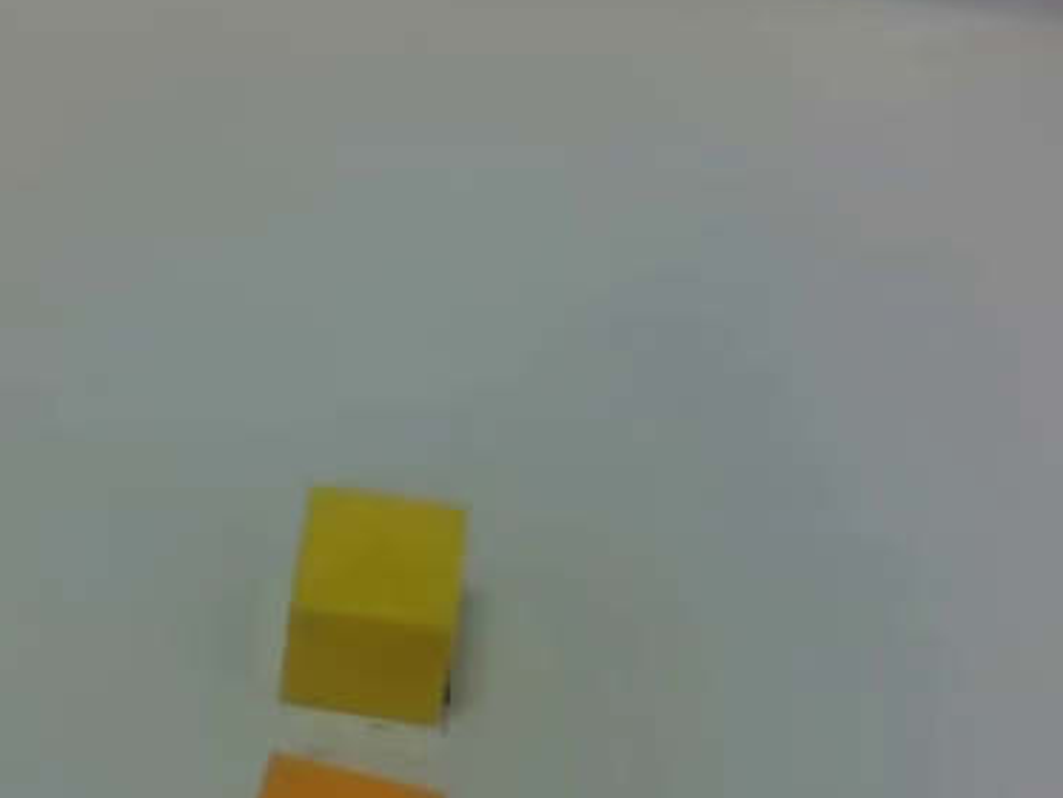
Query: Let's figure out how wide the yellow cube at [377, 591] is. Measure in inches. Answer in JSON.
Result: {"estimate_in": 1.5}
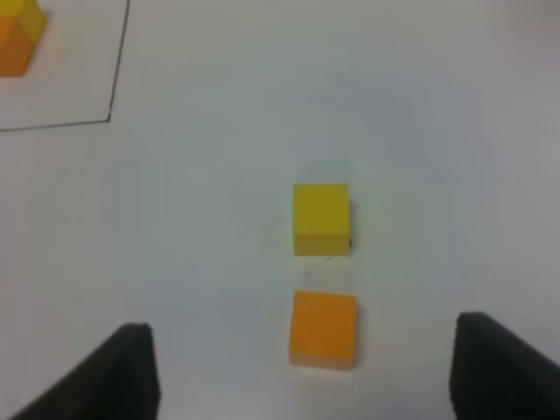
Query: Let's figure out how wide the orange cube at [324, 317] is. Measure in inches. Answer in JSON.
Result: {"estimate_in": 1.5}
